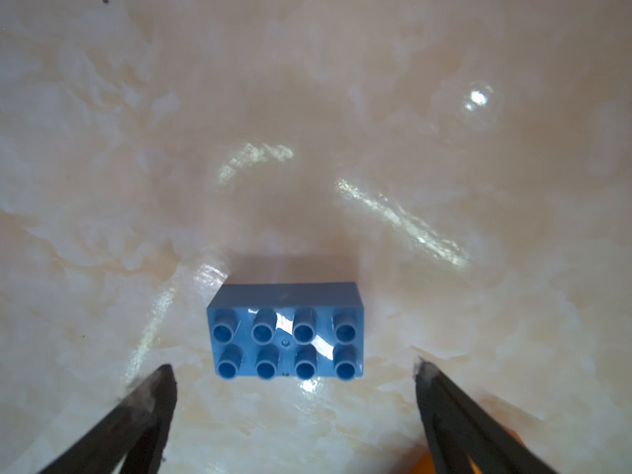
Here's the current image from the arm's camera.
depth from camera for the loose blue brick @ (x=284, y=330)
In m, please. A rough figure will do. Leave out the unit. 0.10
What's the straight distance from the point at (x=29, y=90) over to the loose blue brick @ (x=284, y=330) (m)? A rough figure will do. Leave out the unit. 0.14
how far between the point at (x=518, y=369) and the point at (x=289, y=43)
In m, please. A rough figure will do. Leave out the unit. 0.17
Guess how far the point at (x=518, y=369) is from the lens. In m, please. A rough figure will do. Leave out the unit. 0.14
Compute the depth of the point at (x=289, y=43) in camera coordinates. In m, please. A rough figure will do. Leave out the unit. 0.10
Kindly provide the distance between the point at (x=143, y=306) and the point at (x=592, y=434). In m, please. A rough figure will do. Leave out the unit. 0.23
